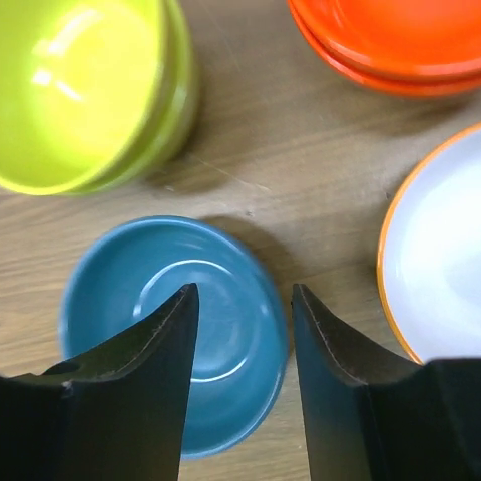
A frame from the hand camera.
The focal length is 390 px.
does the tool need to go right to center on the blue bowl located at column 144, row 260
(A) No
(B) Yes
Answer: A
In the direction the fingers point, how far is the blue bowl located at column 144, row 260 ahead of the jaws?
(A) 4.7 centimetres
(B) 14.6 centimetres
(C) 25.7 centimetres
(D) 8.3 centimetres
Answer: A
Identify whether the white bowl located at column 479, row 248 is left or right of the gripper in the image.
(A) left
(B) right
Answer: B
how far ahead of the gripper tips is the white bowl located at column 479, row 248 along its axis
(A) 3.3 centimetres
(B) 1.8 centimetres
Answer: A
